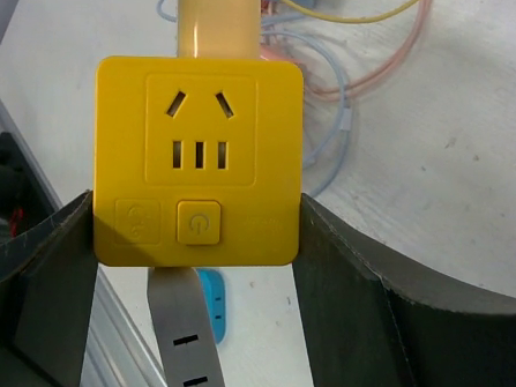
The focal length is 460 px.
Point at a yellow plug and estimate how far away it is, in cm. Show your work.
Position in the image: (197, 136)
Edges: (96, 96), (301, 101)
Size in pixels = sqrt((301 - 96)**2 + (101 - 96)**2) = 205 px
Physical size ~ 5.7 cm
Depth = focal length * physical size / size in pixels = 460 * 5.7 / 205 = 12.8 cm
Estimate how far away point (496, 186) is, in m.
0.233
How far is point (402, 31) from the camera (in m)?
0.279
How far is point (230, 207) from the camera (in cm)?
12.6
